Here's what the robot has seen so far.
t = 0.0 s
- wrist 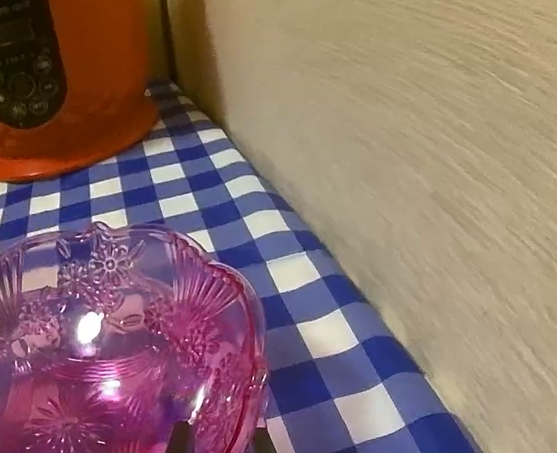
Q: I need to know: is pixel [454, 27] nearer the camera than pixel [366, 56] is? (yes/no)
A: yes
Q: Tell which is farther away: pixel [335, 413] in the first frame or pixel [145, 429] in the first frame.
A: pixel [335, 413] in the first frame
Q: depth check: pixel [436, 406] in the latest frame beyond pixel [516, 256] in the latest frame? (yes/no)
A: yes
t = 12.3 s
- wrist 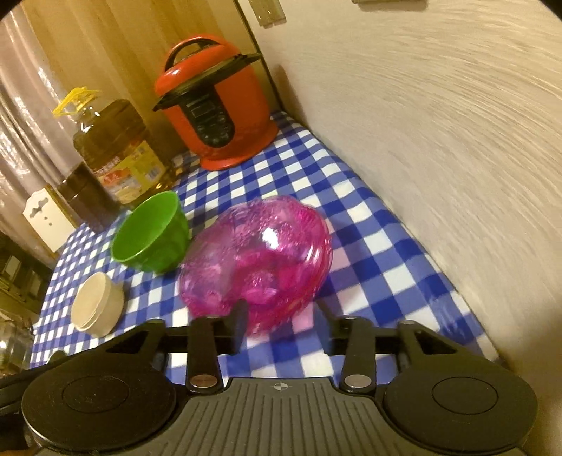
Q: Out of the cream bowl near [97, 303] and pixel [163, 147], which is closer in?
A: the cream bowl near [97, 303]
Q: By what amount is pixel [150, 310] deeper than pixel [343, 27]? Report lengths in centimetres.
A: approximately 17.3 centimeters
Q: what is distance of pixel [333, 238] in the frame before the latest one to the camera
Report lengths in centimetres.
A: approximately 34.1 centimeters
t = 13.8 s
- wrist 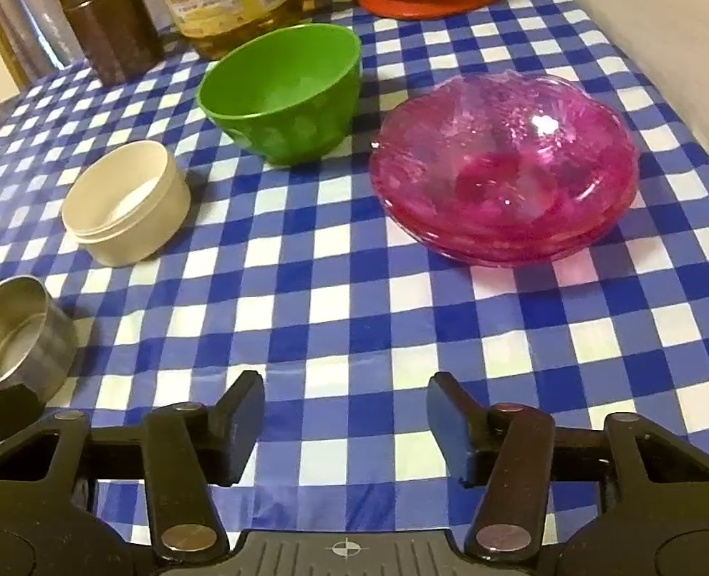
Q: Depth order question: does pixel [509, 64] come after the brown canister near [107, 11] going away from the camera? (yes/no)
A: no
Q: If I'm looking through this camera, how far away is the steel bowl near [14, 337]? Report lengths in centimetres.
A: approximately 41.4 centimeters
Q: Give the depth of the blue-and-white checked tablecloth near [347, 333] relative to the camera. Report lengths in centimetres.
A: approximately 34.2 centimeters
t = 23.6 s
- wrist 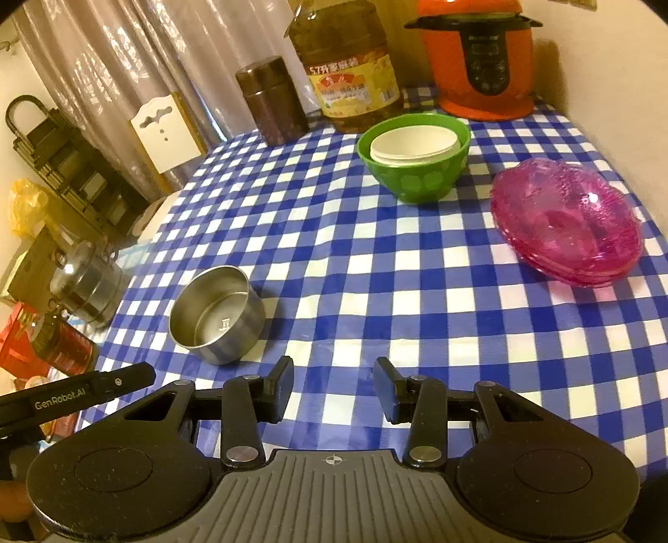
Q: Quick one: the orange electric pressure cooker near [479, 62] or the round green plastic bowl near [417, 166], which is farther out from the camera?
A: the orange electric pressure cooker
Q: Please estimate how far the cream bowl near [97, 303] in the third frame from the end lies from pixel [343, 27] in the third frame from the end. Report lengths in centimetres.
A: approximately 51.3 centimeters
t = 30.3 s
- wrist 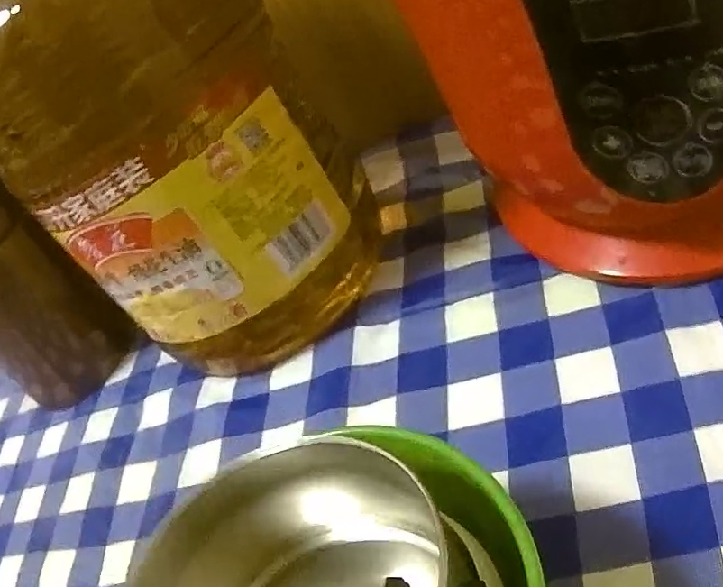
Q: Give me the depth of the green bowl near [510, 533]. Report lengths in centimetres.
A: approximately 15.6 centimeters
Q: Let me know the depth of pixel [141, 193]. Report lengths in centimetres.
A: approximately 31.1 centimeters
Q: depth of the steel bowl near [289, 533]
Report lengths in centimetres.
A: approximately 19.8 centimeters
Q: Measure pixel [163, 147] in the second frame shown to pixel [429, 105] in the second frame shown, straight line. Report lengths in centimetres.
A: approximately 69.2 centimeters
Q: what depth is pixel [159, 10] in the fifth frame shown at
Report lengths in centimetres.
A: approximately 28.8 centimeters
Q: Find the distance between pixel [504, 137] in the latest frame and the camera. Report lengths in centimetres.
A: approximately 29.8 centimeters
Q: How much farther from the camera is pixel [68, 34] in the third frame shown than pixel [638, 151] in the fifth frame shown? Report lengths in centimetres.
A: 123.7 centimeters
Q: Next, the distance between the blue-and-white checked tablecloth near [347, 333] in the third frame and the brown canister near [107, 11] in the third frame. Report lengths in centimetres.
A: approximately 56.9 centimeters
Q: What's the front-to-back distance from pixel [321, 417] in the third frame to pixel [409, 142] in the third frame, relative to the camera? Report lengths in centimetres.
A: approximately 7.0 centimeters
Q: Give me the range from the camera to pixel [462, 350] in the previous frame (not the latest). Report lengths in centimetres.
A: approximately 25.8 centimeters
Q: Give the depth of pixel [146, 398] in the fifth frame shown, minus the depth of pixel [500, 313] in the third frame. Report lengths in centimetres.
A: 12.1 centimeters
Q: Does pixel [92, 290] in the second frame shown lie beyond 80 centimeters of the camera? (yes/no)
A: no
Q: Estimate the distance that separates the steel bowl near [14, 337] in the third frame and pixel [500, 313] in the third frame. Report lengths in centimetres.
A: approximately 40.7 centimeters
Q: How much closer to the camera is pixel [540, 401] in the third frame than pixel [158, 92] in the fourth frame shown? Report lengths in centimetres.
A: 102.6 centimeters
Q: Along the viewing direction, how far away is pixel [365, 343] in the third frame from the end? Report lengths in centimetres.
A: approximately 33.5 centimeters
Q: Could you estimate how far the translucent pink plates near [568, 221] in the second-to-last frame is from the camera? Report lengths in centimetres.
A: approximately 27.9 centimeters
